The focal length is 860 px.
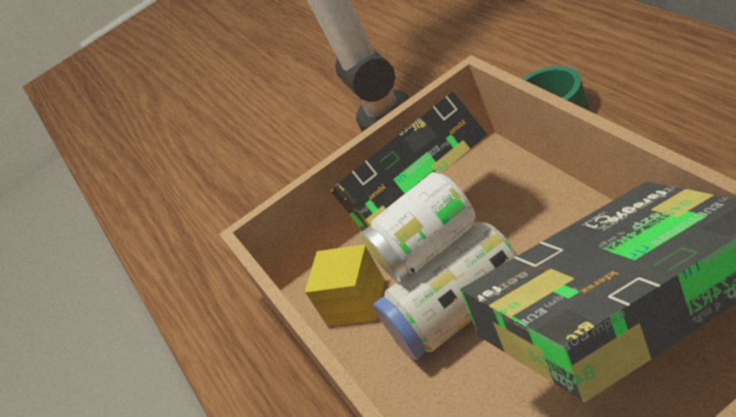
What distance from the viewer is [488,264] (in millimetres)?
913

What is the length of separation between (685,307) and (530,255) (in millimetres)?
161

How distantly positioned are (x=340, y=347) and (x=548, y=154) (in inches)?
13.90

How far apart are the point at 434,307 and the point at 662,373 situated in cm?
23.2

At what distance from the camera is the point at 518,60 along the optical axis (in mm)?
1298

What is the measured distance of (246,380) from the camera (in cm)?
103.0

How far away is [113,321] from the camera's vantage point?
9.047 ft

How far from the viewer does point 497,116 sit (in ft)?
3.75

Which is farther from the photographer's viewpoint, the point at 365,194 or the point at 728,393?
the point at 365,194

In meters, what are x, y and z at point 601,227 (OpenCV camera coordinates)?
(0.218, 0.017, 0.802)

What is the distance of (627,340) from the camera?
0.67m

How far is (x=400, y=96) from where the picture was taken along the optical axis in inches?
50.60

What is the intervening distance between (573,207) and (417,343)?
0.27 m

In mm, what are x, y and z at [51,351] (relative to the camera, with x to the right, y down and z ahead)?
(-1017, 459, 2771)

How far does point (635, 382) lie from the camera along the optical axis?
32.28 inches

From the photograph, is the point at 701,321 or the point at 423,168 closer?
the point at 701,321

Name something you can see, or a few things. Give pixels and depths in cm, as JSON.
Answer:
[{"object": "box", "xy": [409, 160], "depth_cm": 95.4}, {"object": "jar", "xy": [436, 291], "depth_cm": 90.3}, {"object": "block", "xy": [345, 286], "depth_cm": 98.0}]

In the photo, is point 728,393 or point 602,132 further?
point 602,132
